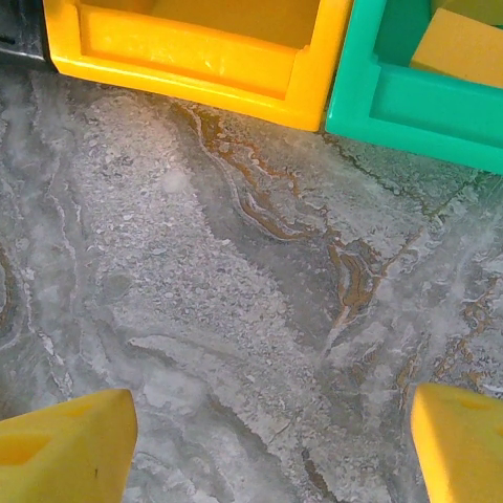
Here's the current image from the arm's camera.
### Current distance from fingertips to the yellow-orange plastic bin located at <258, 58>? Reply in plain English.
It measures 5.0 inches.

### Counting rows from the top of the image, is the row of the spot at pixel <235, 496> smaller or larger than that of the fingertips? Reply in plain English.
The row number is larger for the spot at pixel <235, 496>.

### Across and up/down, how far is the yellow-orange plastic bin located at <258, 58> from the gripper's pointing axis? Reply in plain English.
Aligning the claw with the yellow-orange plastic bin located at <258, 58> in gripper coordinates takes 0.2 inches to the left and 2.9 inches up.

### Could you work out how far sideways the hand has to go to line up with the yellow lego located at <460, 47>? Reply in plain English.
It comes to 3.0 inches to the right.

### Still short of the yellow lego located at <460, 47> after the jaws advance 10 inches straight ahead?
No

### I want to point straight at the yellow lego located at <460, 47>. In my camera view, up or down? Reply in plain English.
It has to go up to point at the yellow lego located at <460, 47>.

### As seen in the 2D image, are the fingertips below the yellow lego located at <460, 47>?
Yes.

